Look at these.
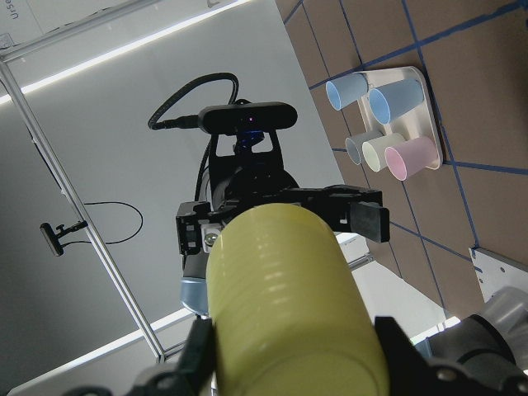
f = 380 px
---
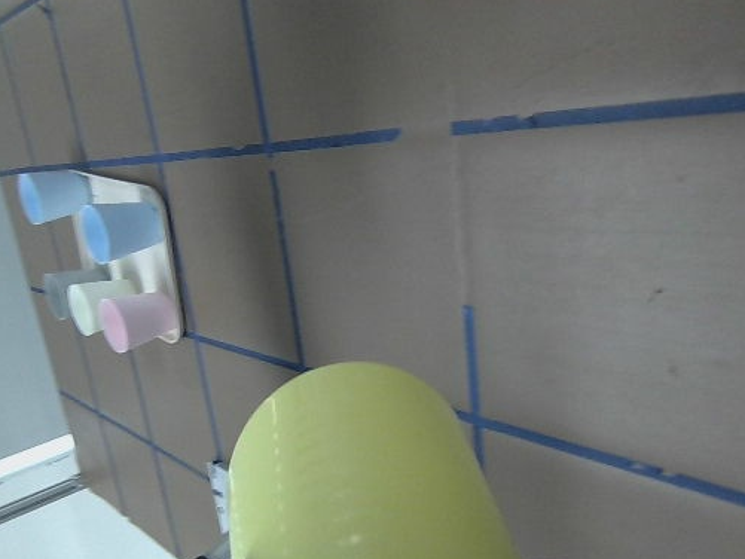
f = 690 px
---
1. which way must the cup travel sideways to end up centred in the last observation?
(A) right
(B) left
(A)
